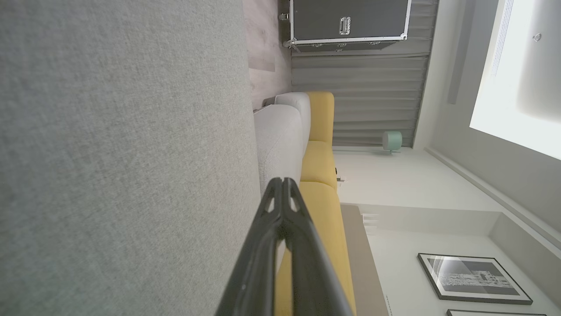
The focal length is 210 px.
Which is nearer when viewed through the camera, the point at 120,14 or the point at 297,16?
the point at 120,14

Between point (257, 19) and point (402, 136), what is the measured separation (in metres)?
3.033

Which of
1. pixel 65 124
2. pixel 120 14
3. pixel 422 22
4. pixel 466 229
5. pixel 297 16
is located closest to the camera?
pixel 65 124

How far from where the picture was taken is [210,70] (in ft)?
0.670

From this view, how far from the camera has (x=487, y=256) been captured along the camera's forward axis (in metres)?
1.664

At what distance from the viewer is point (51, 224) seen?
0.086m

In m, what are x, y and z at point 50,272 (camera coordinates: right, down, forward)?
(-0.099, 0.045, 0.086)

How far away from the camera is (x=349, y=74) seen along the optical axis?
3286mm

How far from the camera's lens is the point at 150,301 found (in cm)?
13.9

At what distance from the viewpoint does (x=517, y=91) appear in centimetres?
205.4

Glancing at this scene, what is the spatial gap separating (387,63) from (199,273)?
3.777 metres

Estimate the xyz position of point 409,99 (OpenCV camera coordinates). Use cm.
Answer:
(201.5, -105.7, 331.0)

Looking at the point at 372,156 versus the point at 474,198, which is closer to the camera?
the point at 474,198

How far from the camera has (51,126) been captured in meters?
0.084

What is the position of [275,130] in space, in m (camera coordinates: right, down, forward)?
(-0.019, -0.153, 0.884)

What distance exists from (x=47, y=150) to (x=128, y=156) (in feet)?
0.124

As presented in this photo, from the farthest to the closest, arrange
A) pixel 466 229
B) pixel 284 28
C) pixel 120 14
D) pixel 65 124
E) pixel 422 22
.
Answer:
pixel 422 22 → pixel 284 28 → pixel 466 229 → pixel 120 14 → pixel 65 124

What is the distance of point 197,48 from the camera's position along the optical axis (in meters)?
0.182

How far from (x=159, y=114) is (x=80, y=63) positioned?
0.051m

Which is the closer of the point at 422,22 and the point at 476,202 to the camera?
the point at 476,202

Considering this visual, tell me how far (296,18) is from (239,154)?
7.994 feet

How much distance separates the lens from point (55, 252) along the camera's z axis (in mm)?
88

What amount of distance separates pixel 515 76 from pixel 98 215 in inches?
132.57
